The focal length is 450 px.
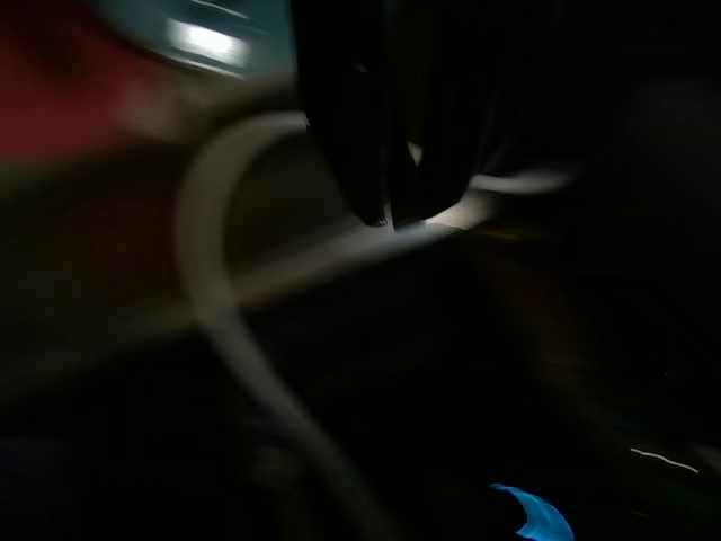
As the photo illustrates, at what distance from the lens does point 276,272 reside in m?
0.373

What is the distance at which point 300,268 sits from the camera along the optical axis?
377 mm

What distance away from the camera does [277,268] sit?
372 mm
